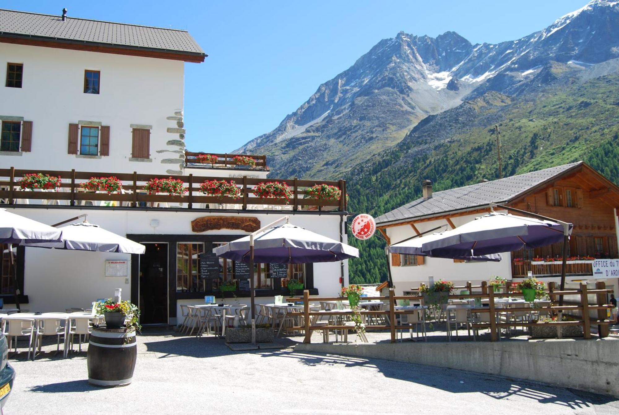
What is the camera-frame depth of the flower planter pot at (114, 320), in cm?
698.4
